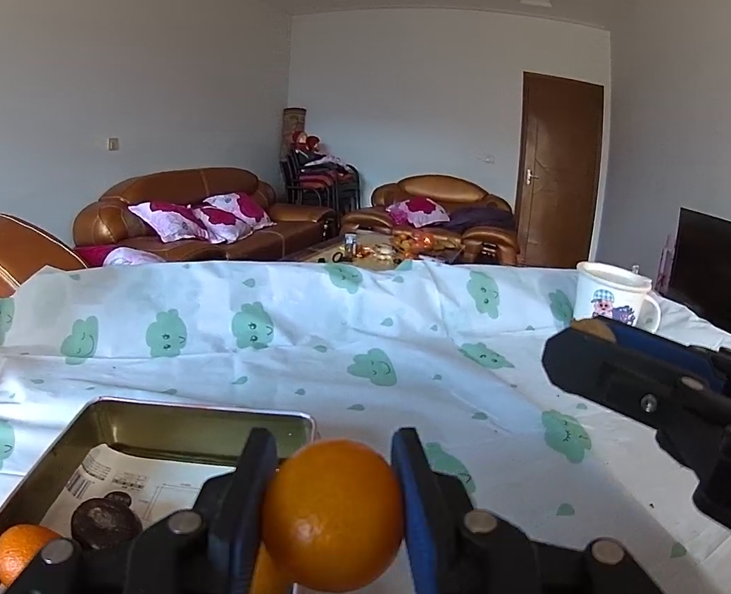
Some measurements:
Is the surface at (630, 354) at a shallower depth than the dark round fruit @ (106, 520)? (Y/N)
Y
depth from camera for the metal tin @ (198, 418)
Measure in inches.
About 9.6 inches
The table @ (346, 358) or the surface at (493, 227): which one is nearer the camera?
The table @ (346, 358)
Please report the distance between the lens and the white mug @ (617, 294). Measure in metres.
About 0.430 metres
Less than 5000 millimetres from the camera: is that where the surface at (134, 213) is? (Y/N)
Y
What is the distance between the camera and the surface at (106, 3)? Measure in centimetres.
About 206.7 centimetres
